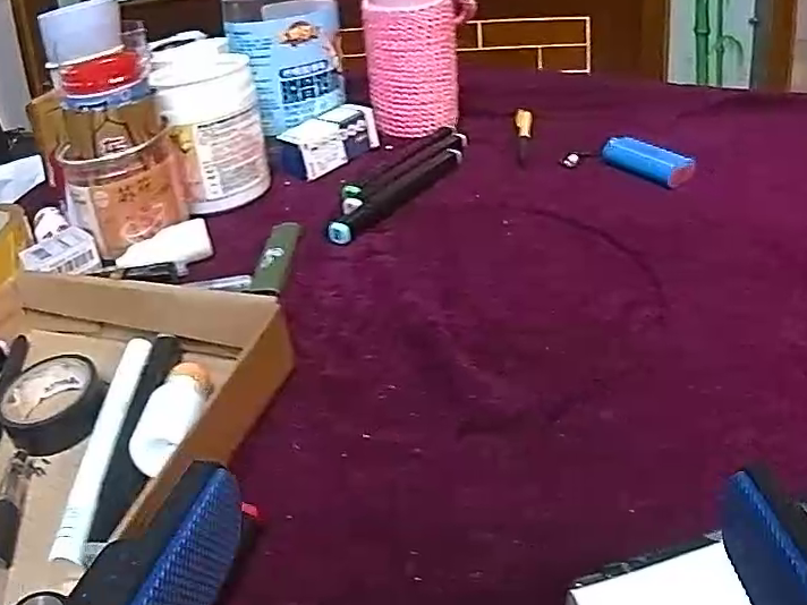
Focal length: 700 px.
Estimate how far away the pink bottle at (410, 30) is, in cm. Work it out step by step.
True size: about 7.7 cm
Opposite edges: (363, 30), (455, 30)
Apparent size = 455 - 363 = 92 px
Depth = focal length * true size / apparent size = 700 * 7.7 / 92 = 58.6 cm
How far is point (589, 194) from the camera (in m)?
0.490
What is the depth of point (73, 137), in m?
0.387
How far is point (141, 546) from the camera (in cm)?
8.7
